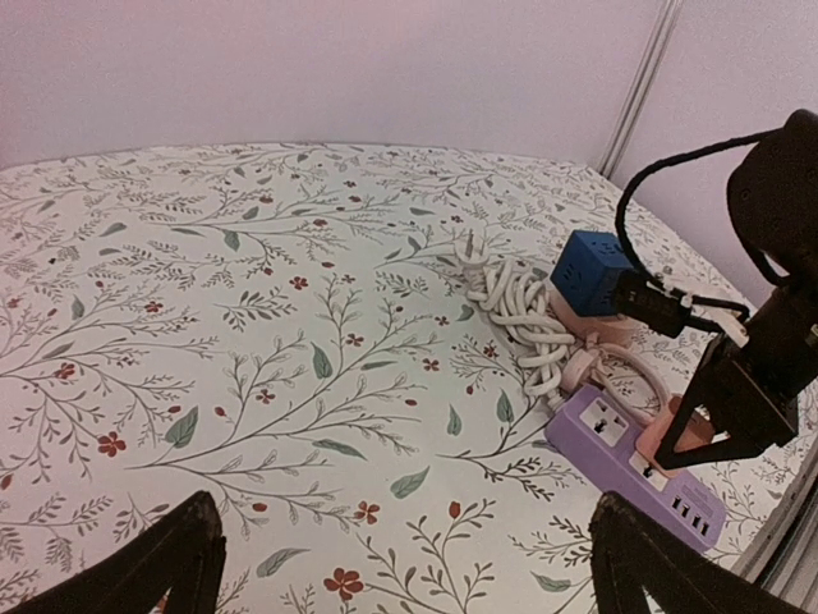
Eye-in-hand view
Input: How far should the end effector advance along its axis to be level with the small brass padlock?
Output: no small brass padlock in view
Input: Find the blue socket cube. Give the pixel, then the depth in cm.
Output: (594, 273), 35.4 cm
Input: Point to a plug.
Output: (653, 439)
